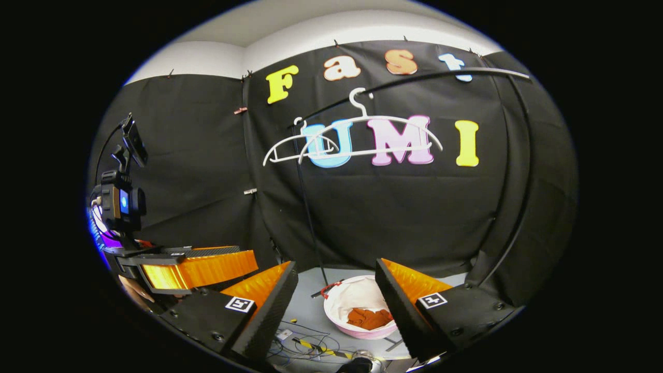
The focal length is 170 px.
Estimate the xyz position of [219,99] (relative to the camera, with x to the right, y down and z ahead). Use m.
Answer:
(-0.847, -0.771, 0.825)

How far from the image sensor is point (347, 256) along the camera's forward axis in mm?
1158

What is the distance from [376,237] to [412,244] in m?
0.254

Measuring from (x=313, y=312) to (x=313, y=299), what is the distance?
0.418 ft

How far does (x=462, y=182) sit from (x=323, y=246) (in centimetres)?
108.4

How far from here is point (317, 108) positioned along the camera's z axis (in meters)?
0.884

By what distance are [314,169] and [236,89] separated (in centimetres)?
103.4

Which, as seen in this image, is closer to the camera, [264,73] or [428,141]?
[428,141]

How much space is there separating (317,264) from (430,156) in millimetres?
1281

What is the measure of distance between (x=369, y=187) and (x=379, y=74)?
2.590ft

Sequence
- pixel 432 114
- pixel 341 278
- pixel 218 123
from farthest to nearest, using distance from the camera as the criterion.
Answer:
pixel 341 278 → pixel 218 123 → pixel 432 114

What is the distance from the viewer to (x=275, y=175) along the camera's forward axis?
113.3cm

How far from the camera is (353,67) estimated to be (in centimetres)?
73.7

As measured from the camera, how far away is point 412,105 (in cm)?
70.7

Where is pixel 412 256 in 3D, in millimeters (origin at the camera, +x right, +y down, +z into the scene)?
(551, 512, 967)

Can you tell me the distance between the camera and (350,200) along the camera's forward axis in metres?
1.000

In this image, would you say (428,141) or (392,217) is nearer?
(428,141)

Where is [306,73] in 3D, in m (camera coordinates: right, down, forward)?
(-0.172, -0.877, 0.821)

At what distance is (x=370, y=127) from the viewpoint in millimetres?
820

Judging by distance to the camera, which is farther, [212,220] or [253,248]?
[253,248]

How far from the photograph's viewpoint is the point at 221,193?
946 millimetres

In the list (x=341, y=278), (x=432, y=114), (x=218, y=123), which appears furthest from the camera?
(x=341, y=278)

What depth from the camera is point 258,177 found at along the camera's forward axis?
1.138m
